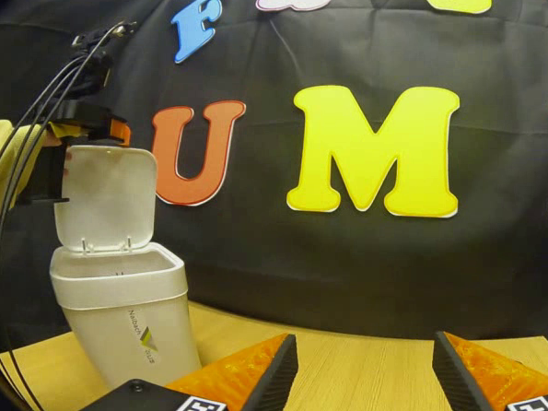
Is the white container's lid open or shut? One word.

Open

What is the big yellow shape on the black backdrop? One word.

Letter

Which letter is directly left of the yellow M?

The red U

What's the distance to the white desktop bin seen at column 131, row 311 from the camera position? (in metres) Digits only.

0.369

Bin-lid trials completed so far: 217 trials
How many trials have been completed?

217 trials

